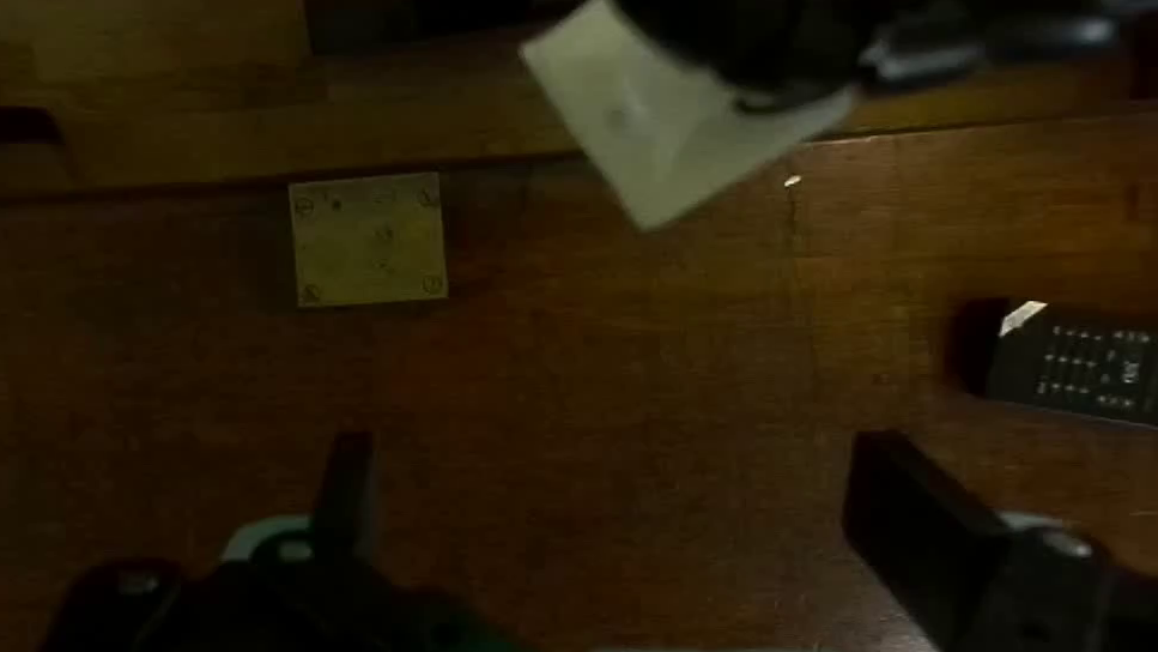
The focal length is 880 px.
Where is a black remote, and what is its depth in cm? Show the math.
Pixel: (1058, 358)
Edge pixels: (1081, 415), (1100, 314)
Size in pixels = sqrt((1100 - 1081)**2 + (415 - 314)**2) = 103 px
True size ~ 5.3 cm
Distance = focal length * true size / size in pixels = 880 * 5.3 / 103 = 45.3 cm
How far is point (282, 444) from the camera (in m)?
0.487
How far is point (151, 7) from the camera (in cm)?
118.3
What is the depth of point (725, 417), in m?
0.476
